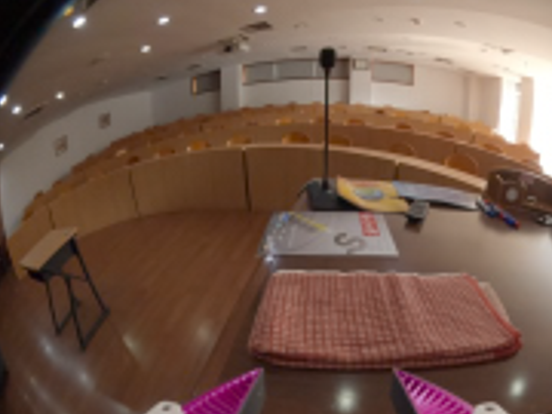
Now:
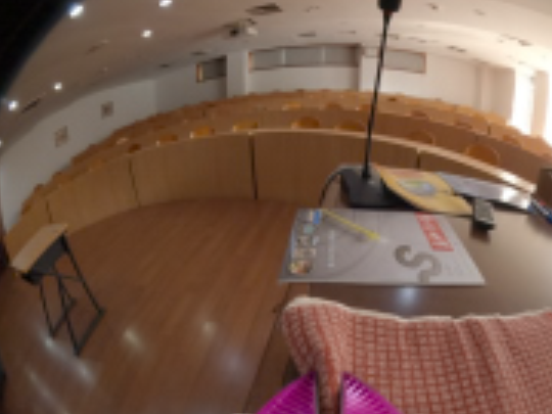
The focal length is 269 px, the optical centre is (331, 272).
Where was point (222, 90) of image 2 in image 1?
[216, 103]
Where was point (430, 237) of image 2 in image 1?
[365, 227]
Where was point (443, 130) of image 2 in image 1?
[424, 141]
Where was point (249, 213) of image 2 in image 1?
[243, 222]
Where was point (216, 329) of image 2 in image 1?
[212, 325]
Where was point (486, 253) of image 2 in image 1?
[407, 237]
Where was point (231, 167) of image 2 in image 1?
[226, 179]
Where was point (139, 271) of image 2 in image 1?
[141, 275]
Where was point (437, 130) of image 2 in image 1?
[417, 141]
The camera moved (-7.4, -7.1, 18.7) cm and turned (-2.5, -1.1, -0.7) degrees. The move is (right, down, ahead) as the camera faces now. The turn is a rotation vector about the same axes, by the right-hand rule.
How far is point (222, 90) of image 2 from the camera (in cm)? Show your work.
Same point in image 1: (216, 103)
Lens distortion: too large to triangulate
Estimated depth ~ 572.5 cm
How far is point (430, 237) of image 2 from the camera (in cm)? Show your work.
Same point in image 1: (365, 227)
Lens distortion: too large to triangulate
Estimated depth ~ 42.2 cm
